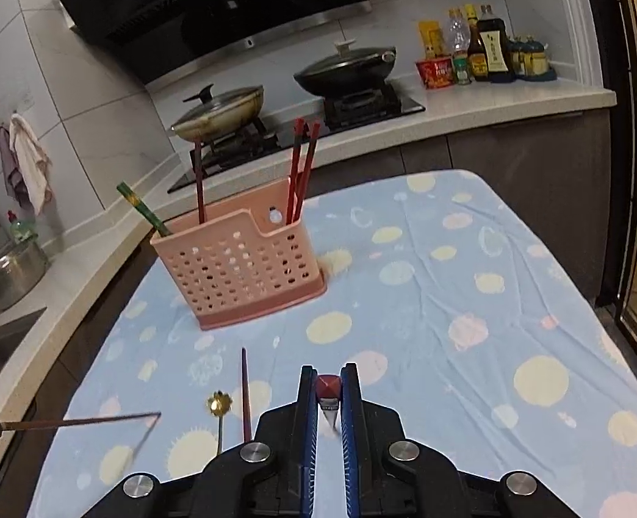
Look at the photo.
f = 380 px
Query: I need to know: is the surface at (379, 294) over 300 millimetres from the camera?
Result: Yes.
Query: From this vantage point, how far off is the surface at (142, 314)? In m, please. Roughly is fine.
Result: 0.59 metres or so.
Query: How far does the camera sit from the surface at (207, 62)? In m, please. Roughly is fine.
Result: Close to 1.22 metres.
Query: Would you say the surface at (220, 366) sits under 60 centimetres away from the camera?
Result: Yes.
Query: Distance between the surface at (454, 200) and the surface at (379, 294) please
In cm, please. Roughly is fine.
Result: My estimate is 25 centimetres.
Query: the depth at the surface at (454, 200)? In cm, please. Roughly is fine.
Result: Depth: 59 centimetres.
